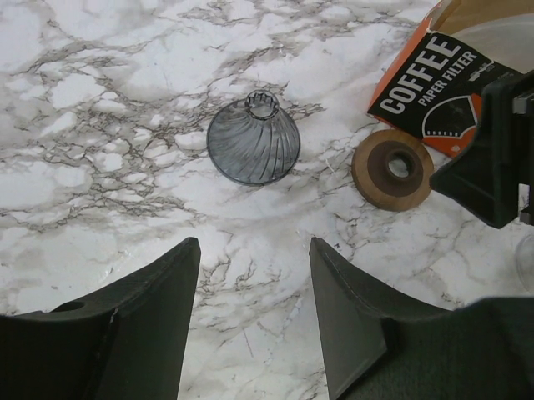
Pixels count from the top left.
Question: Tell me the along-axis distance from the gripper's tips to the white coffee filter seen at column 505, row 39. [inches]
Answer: 8.4

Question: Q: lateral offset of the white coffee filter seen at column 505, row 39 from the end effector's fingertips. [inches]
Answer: 8.5 right

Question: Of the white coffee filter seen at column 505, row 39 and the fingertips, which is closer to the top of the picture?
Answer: the white coffee filter seen at column 505, row 39

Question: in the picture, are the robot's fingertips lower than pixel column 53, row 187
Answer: yes

